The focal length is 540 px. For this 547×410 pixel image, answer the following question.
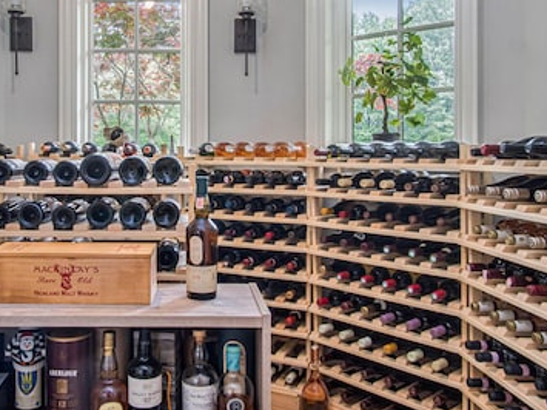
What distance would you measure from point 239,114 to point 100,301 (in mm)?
2433

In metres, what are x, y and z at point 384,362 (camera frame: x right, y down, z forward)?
(0.53, 0.77, 2.81)

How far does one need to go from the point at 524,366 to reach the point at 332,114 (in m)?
1.89

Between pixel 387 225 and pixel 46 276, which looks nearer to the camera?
pixel 46 276

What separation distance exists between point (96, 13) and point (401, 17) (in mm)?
2073

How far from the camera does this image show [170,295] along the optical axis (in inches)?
63.0

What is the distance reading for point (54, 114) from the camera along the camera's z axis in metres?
3.58

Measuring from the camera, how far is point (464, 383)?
2596mm

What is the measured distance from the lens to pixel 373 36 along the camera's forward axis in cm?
345

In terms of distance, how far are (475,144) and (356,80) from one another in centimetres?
71

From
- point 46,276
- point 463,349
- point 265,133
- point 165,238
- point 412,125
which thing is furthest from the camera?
point 265,133

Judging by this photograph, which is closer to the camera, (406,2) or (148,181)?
(148,181)

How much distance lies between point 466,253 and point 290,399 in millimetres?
1312

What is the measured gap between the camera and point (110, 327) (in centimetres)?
144

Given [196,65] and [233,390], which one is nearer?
[233,390]

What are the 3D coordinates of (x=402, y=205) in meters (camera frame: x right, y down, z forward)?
(0.65, 0.00, 2.92)

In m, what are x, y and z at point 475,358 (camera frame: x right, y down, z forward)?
(0.81, 0.62, 2.41)

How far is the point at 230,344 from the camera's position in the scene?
4.81 feet

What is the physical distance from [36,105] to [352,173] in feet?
7.17

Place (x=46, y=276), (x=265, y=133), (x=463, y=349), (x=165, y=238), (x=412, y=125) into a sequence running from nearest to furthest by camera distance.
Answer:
(x=46, y=276) → (x=165, y=238) → (x=463, y=349) → (x=412, y=125) → (x=265, y=133)

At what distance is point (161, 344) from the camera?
61.2 inches

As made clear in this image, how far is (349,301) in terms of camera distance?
3.06 meters

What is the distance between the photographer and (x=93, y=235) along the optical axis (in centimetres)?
173
